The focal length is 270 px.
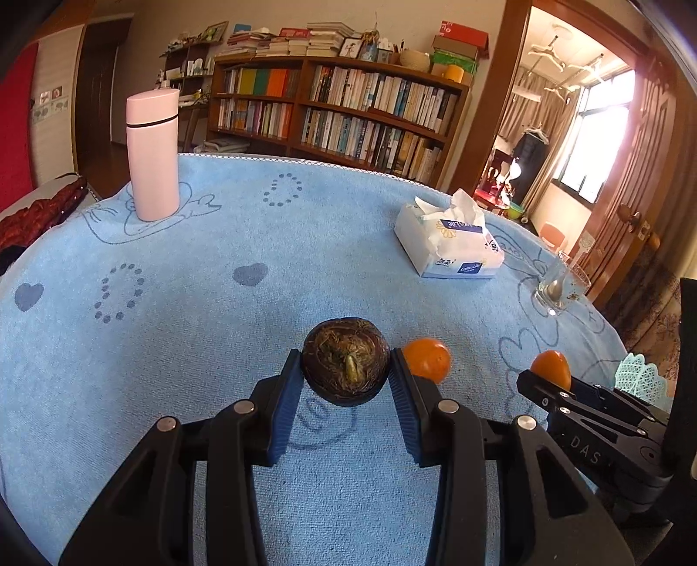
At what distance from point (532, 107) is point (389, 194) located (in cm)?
514.1

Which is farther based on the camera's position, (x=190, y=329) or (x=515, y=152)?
(x=515, y=152)

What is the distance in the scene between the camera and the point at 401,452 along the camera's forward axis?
5.92 inches

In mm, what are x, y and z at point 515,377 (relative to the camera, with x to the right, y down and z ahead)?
(164, 87, 211)

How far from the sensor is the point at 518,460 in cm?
4.9

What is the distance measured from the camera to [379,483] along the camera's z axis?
13.2cm

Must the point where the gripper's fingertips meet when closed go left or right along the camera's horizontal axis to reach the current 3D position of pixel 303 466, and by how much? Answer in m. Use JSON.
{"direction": "left", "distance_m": 0.025}

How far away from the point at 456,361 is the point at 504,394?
58 millimetres

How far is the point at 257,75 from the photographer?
122.0 centimetres

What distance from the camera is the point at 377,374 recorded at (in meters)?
0.107

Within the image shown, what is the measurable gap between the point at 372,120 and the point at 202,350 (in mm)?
1287

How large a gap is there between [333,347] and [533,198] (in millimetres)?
4763

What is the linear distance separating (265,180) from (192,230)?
14.0 cm

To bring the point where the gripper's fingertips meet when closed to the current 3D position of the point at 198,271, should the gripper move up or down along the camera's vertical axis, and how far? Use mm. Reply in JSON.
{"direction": "up", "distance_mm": 49}

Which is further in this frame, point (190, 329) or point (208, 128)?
point (208, 128)

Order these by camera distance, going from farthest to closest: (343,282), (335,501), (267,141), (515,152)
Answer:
1. (515,152)
2. (267,141)
3. (343,282)
4. (335,501)

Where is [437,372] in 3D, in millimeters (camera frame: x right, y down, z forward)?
(65, 60, 176)

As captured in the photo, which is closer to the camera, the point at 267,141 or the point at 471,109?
the point at 471,109

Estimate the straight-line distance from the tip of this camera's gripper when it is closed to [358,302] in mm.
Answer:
109

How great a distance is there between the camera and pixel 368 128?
1.138m

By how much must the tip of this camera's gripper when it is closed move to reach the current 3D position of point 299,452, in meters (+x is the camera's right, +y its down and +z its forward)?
(-0.028, 0.065, 0.007)

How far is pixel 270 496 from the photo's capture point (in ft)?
0.370

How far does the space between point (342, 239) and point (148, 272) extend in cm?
21.1

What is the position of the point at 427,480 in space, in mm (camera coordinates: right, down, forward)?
(54, 127, 137)

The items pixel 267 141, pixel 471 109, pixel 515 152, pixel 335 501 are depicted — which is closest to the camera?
pixel 335 501

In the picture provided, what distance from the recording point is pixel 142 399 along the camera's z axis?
126mm

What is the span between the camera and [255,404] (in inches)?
2.94
